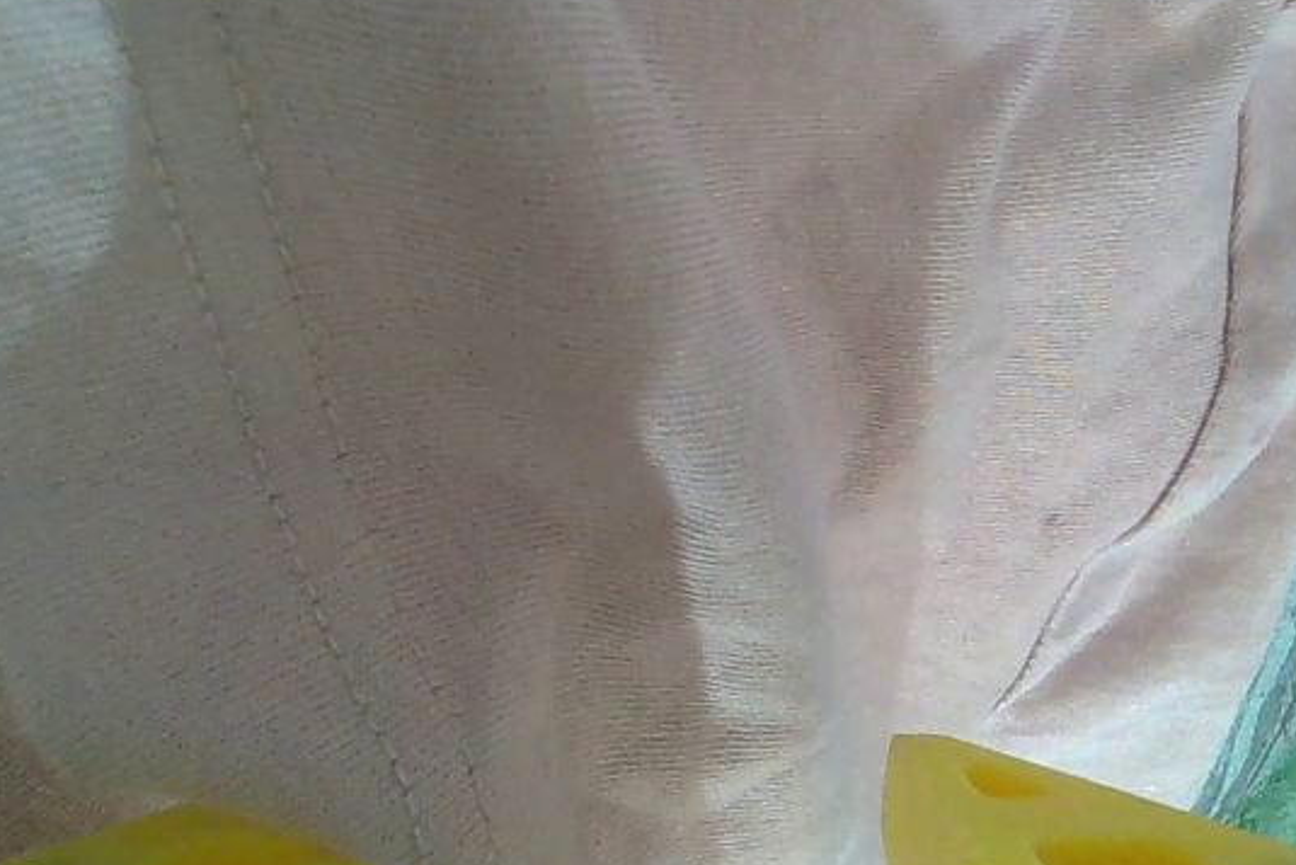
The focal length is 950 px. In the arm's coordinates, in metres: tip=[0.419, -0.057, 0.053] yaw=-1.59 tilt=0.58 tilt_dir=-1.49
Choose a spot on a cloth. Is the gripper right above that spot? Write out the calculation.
Cloth: pixel (541, 345)
Going straight down, the gripper lands at: (661, 775)
Offset right in the image ≈ -0.008 m
Offset up in the image ≈ 0.045 m
Image right, in the arm's axes = (cos(yaw), sin(yaw)) = (cos(-1.59), sin(-1.59)) = (-0.019, -1.000)
Image up, in the arm's axes = (-sin(yaw), cos(yaw)) = (1.000, -0.019)
Move = offset right * image right + offset up * image up = -0.008 * (-0.019, -1.000) + 0.045 * (1.000, -0.019) = (0.045, 0.007) m
Goal = tip + move = (0.419, -0.057) + (0.045, 0.007) = (0.464, -0.050) m
Distance to move = sqrt(0.045^2 + 0.007^2) = 0.046 m
Lined up (within 0.02 m)? 0.046 >= 0.02, so no
